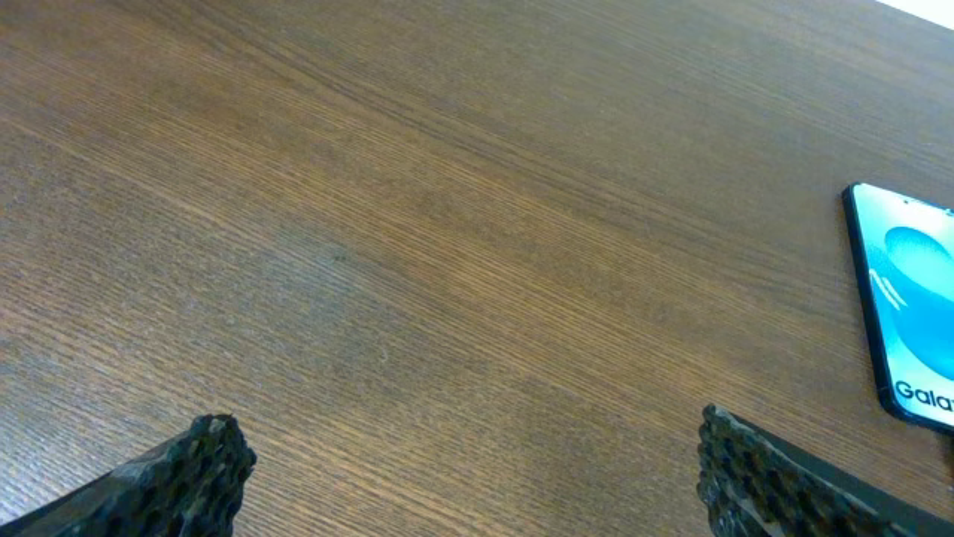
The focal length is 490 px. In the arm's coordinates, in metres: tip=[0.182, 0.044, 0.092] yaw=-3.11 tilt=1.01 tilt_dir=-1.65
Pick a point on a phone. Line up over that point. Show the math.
Phone: at (899, 225)
Where the gripper would land: (428, 497)
Gap right in the image ≈ 0.279 m
Gap up in the image ≈ 0.156 m
Image right, in the arm's axes = (cos(yaw), sin(yaw)) = (cos(-3.11), sin(-3.11)) = (-1.000, -0.032)
Image up, in the arm's axes = (-sin(yaw), cos(yaw)) = (0.032, -1.000)
Move = gap right * image right + gap up * image up = 0.279 * (-1.000, -0.032) + 0.156 * (0.032, -1.000) = (-0.274, -0.165) m
Target = tip + move = (0.182, 0.044) + (-0.274, -0.165) = (-0.092, -0.121) m
Length of the move = sqrt((-0.274)^2 + (-0.165)^2) = 0.320 m
Already lined up (within 0.02 m)? 0.320 >= 0.02, so no
